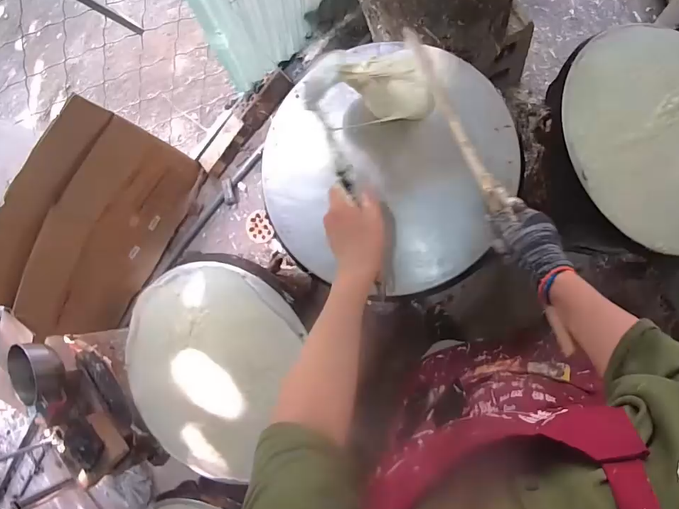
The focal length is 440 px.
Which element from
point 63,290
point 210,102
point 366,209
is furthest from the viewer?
point 210,102

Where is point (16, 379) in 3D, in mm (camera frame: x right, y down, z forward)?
(-714, 285, 741)

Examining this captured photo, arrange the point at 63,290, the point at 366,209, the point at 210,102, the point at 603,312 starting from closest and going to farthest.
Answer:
the point at 603,312, the point at 366,209, the point at 63,290, the point at 210,102

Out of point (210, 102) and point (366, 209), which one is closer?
point (366, 209)

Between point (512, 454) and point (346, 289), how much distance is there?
0.277 m

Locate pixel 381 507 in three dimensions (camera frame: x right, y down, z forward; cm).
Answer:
(2.8, 19.0, 28.7)

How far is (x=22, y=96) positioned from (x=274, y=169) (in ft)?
8.241

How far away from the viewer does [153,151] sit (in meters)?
1.307

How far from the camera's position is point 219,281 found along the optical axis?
0.684m

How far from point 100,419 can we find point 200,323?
39.1 cm

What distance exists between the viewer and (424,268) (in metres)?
0.626

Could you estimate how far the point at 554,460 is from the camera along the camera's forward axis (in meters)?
0.245

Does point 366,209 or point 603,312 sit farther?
point 366,209

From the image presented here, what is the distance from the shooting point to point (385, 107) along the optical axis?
61.8 centimetres

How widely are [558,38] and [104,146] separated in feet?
5.242

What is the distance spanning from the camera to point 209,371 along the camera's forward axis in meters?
0.686

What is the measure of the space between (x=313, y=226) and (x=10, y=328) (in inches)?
48.58

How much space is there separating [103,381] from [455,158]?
2.710 ft

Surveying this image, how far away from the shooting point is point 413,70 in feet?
1.994

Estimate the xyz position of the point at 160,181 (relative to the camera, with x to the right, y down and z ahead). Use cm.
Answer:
(-64.2, -24.9, 145.5)

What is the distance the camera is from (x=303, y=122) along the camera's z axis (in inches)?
26.14

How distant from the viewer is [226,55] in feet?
3.782

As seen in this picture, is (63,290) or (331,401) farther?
(63,290)
